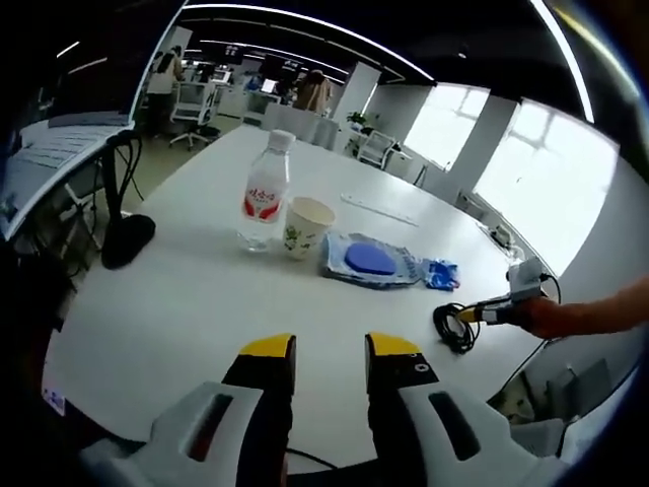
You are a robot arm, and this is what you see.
**Question:** To avoid crossing, the arm entering from the image's right edge should take which object, the paper cup at column 305, row 235 or the small blue packet at column 440, row 273?
(A) the paper cup
(B) the small blue packet
**Answer:** B

**Question:** To spot the small blue packet at column 440, row 273 near the beginning of an edge-to-edge sweep of the photo, should the sweep begin at the left or right edge?
(A) right
(B) left
**Answer:** A

**Question:** If a sonar at the camera pinged, whose echo would come back first, the bottle at column 267, row 187 or the small blue packet at column 440, row 273?
(A) the bottle
(B) the small blue packet
**Answer:** A

